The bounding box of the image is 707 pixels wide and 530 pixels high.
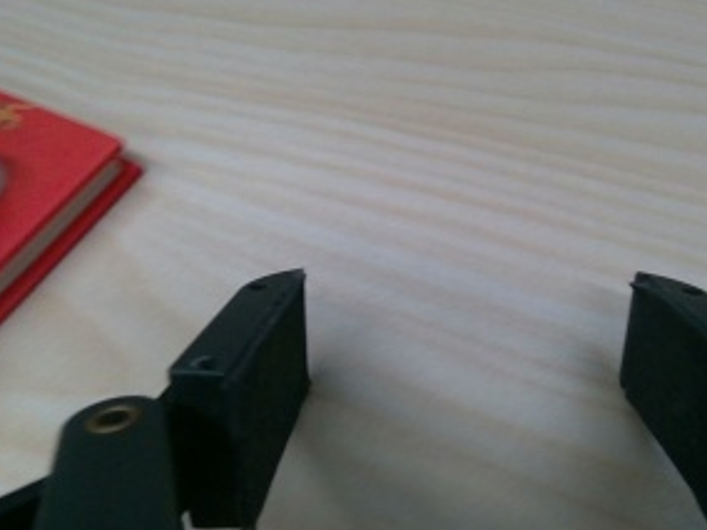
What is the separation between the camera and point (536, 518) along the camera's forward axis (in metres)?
0.090

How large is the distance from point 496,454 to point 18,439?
89 millimetres

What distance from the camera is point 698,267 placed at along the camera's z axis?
111 mm

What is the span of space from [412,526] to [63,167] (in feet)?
0.347

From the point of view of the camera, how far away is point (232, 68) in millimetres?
158

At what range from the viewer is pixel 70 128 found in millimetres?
134

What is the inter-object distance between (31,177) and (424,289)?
0.294 ft

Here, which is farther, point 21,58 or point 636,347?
point 21,58

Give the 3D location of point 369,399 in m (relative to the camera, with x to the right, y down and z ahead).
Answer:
(0.003, 0.026, 0.104)

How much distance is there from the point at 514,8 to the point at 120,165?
0.121 metres

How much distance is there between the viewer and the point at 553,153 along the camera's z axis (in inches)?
5.17

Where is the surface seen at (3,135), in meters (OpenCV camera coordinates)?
(-0.080, -0.030, 0.134)

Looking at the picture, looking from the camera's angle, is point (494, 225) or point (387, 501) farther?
point (494, 225)

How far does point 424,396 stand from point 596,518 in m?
0.037

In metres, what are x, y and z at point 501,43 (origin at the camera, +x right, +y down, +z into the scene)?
(0.044, -0.065, 0.155)

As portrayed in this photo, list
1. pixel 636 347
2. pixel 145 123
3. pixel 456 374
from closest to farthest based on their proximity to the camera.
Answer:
pixel 636 347 < pixel 456 374 < pixel 145 123

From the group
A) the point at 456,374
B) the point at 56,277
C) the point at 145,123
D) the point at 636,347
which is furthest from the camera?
the point at 145,123

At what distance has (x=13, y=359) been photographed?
0.117 m

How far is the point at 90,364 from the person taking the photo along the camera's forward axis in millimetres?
114

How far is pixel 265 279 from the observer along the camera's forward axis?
0.087 meters

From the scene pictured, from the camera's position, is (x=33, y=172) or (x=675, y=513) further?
(x=33, y=172)

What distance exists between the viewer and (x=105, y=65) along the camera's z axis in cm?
16.3

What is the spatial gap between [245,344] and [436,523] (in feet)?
0.164
